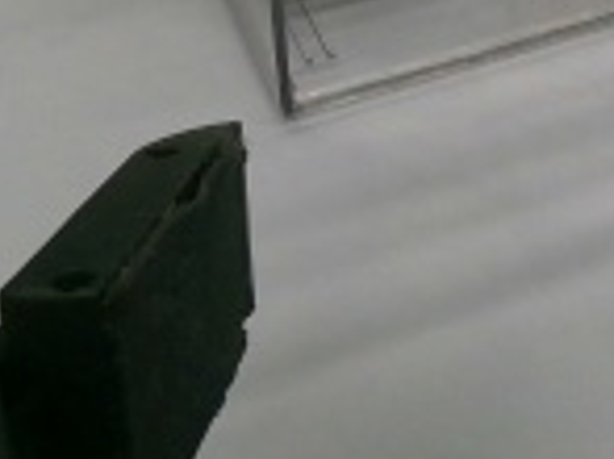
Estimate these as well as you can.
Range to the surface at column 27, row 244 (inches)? 6.7
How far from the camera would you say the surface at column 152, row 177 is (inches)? 3.5
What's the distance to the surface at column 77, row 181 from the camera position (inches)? 7.0
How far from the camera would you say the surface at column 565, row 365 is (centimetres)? 15.1
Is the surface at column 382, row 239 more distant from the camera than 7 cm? Yes
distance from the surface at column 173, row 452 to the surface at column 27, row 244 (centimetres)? 9.8
